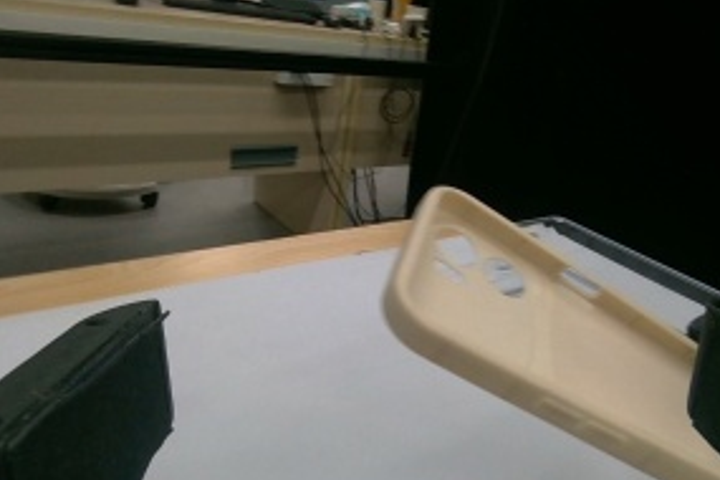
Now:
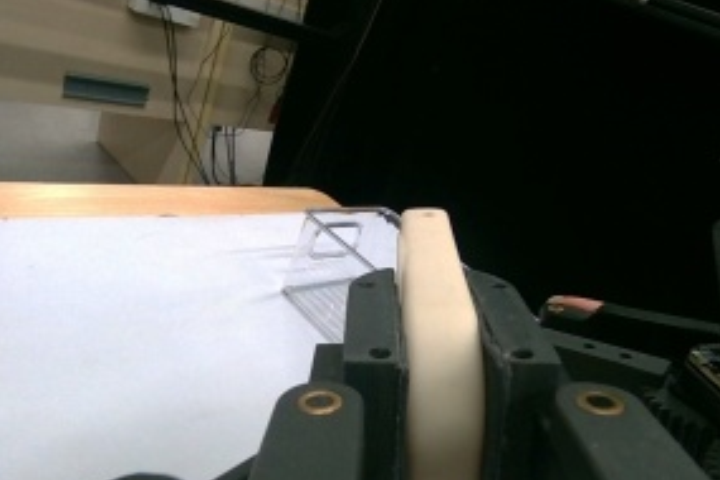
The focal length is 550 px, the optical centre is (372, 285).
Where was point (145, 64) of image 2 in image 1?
[292, 127]
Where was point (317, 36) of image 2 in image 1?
[440, 70]
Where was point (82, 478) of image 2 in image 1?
[376, 454]
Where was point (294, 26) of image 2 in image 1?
[419, 65]
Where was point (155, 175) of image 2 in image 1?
[307, 223]
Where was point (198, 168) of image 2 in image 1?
[345, 209]
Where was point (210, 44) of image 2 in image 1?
[344, 97]
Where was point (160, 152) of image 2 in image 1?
[310, 202]
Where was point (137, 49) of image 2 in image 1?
[285, 115]
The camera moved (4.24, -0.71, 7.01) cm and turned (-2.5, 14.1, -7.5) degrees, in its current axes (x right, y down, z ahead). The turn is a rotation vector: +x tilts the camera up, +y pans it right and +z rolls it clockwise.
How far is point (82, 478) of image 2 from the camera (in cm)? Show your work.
In image 1: (376, 454)
Lens distortion: small
With the camera's turn undone = (376, 454) rotated by (2.5, -14.1, 7.5) degrees = (218, 423)
Shift in x = 218 - 82 = 136 px
Pixels from centre = 218 - 372 = -154 px
Depth = (focal length × move right - pixels from centre × move ahead) / shift = (550 × 4.24 - (-154) × 7.01) / 136 = (2332 - (-1079.54)) / 136 = 3411.54 / 136 = 25.1 cm
